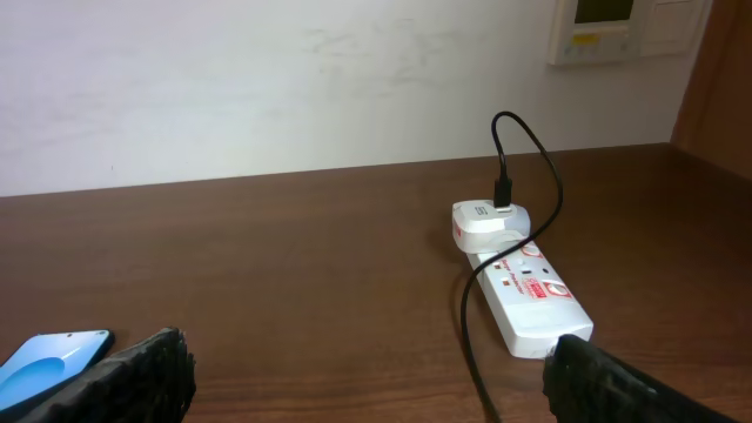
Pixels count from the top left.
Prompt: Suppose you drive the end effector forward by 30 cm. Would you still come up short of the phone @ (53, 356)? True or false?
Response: False

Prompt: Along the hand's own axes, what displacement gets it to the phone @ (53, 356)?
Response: Left by 10.1 in, down by 6.4 in, forward by 6.0 in

